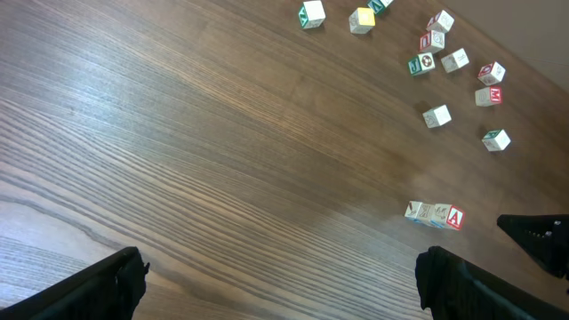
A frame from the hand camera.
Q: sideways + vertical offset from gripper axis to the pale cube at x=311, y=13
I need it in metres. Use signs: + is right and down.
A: 0.042, -0.081
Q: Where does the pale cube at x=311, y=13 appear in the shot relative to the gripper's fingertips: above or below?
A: above
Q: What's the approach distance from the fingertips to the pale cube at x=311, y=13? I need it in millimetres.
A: 439
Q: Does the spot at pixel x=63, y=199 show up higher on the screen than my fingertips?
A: yes
